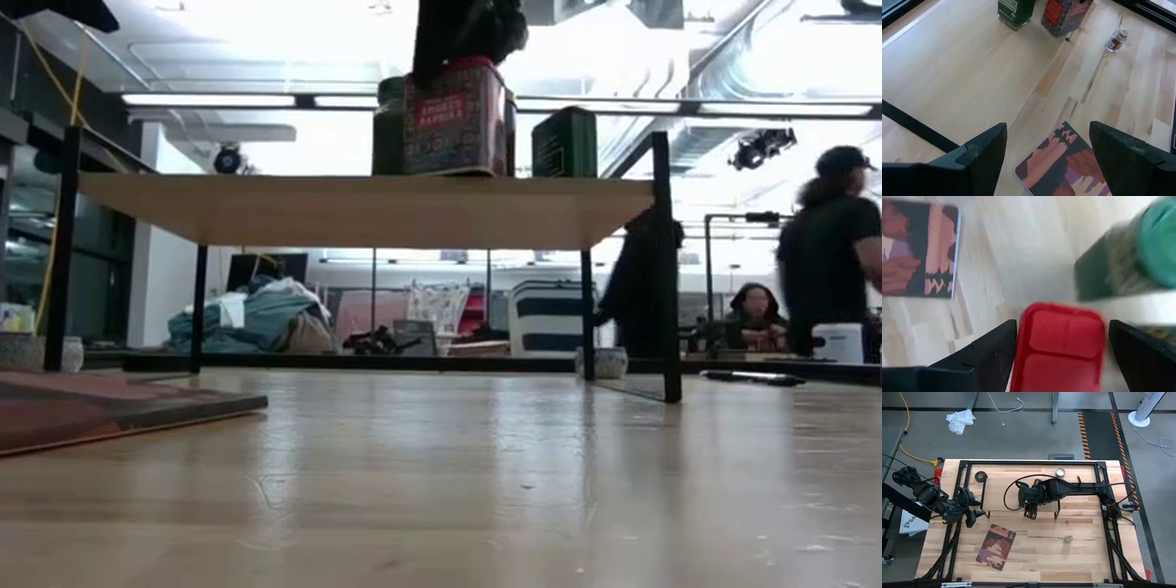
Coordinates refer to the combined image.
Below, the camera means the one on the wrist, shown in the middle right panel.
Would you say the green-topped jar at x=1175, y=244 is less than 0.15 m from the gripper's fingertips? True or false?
True.

